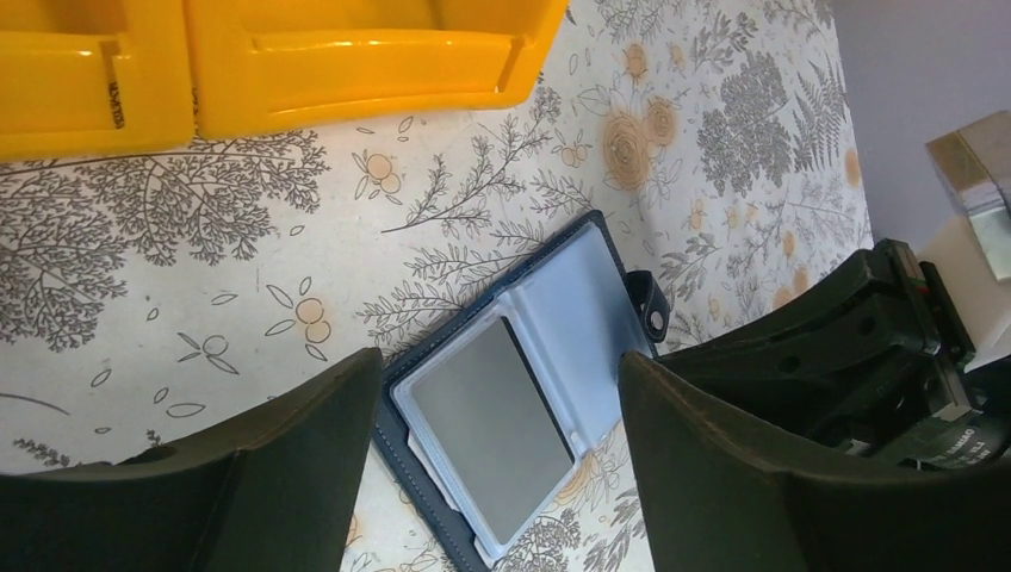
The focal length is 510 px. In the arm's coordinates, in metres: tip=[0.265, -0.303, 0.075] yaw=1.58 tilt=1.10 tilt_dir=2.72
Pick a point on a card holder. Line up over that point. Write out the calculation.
Card holder: at (500, 408)
Where the gripper would land: (394, 348)
Gap right in the picture ~ 0.045 m
Gap up in the picture ~ -0.026 m
Picture right, in the arm's axes = (cos(yaw), sin(yaw)) = (cos(1.58), sin(1.58)) = (-0.009, 1.000)
Picture up, in the arm's axes = (-sin(yaw), cos(yaw)) = (-1.000, -0.009)
Move = gap right * picture right + gap up * picture up = 0.045 * (-0.009, 1.000) + (-0.026) * (-1.000, -0.009) = (0.026, 0.045) m
Goal = tip + move = (0.265, -0.303) + (0.026, 0.045) = (0.291, -0.258) m
Length of the move = sqrt(0.026**2 + 0.045**2) = 0.052 m
Lined up to begin with (within 0.02 m)? 0.052 >= 0.02, so no
